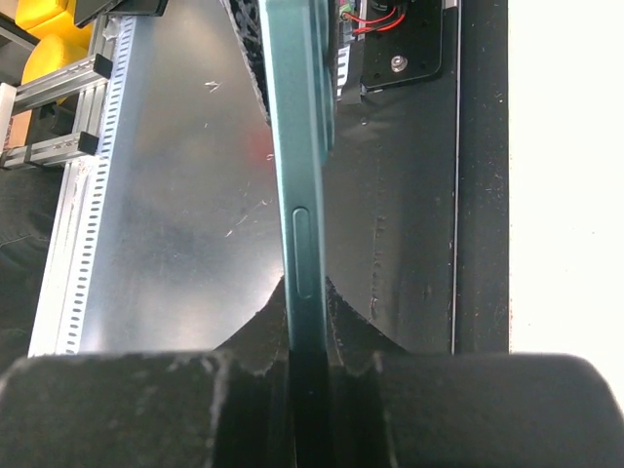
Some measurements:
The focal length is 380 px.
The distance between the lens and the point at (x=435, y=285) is 29.0 cm.
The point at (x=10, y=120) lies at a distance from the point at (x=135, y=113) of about 34.7 cm.
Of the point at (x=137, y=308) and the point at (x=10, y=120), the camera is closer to the point at (x=137, y=308).
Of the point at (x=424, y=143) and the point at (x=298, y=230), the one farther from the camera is the point at (x=424, y=143).
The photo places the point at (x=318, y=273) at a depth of 8.1 cm.
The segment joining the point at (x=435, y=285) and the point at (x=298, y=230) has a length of 23.6 cm.
